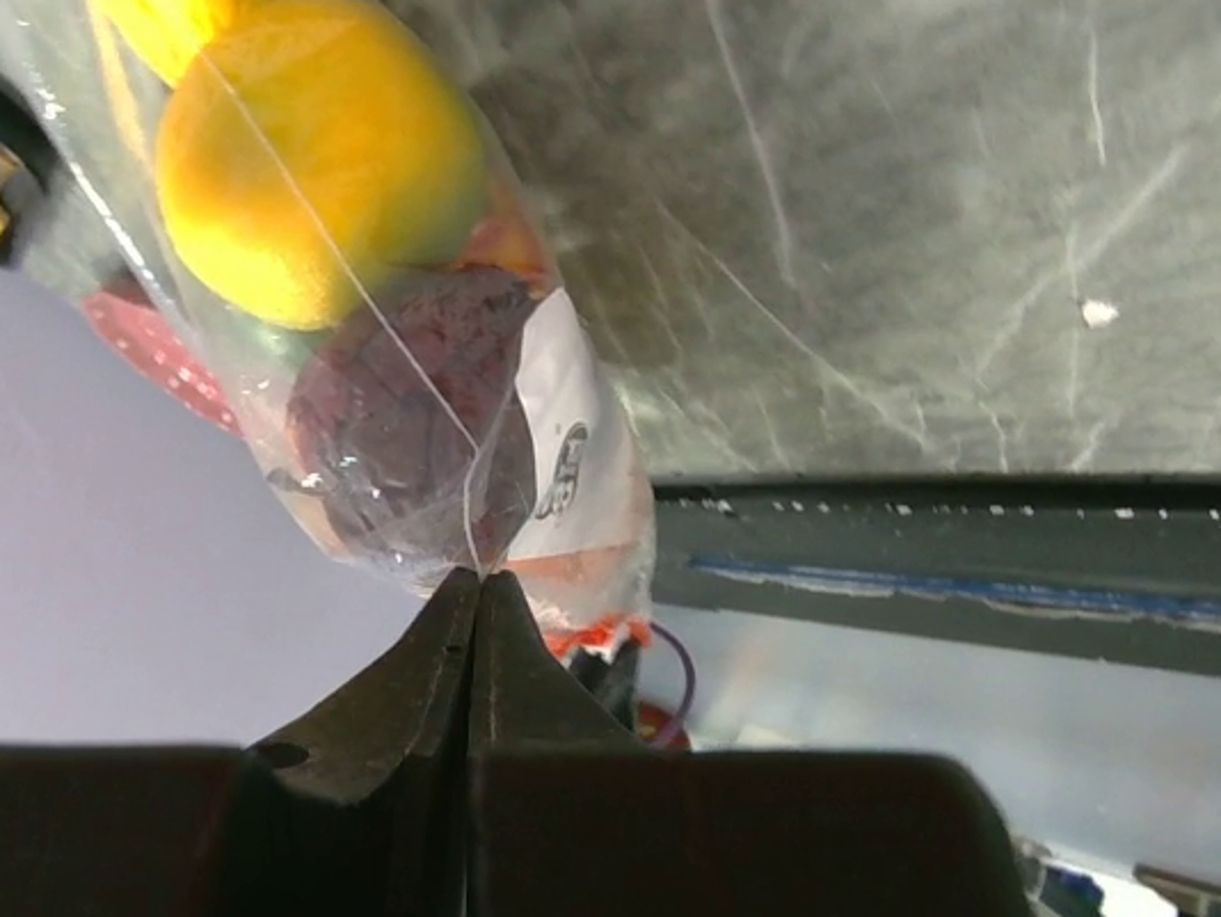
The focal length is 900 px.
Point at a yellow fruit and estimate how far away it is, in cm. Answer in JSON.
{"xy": [321, 156], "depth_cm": 17.4}
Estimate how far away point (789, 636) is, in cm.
55.3
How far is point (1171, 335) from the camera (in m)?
0.221
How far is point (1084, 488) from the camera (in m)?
0.291
